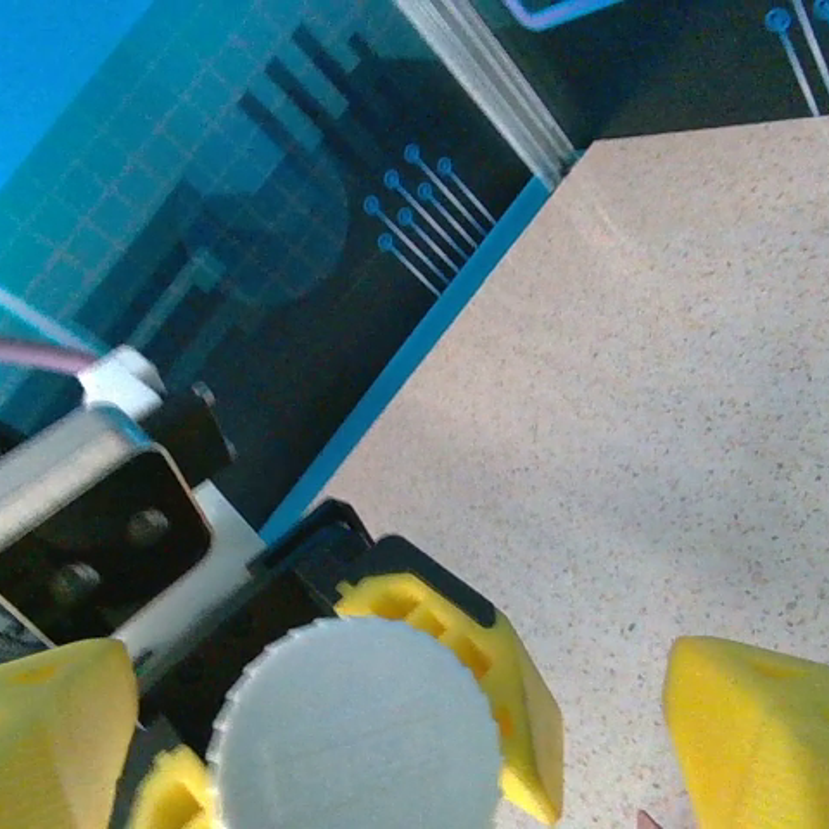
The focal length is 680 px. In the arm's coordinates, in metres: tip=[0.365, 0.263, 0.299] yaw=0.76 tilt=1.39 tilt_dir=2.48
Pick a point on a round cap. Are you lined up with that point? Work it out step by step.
Round cap: pixel (356, 726)
Spot straight below the gripper: (423, 687)
Gap right in the image ≈ -0.008 m
Gap up in the image ≈ -0.004 m
Image right, in the arm's axes = (cos(yaw), sin(yaw)) = (cos(0.76), sin(0.76)) = (0.725, 0.689)
Image up, in the arm's axes = (-sin(yaw), cos(yaw)) = (-0.689, 0.725)
Move = gap right × image right + gap up × image up = -0.008 × (0.725, 0.689) + (-0.004) × (-0.689, 0.725) = (-0.003, -0.008) m
Goal = tip + move = (0.365, 0.263) + (-0.003, -0.008) = (0.362, 0.255) m
Distance to move = √((-0.003)² + (-0.008)²) = 0.009 m
Lined up (within 0.02 m)? 0.009 < 0.02, so yes
